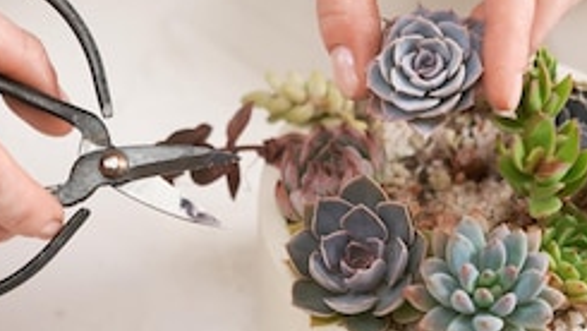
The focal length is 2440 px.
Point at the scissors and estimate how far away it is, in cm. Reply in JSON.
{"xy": [87, 161], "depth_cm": 83.4}
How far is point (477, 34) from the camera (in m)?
0.849
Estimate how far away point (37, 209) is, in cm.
79.7
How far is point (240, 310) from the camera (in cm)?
96.0
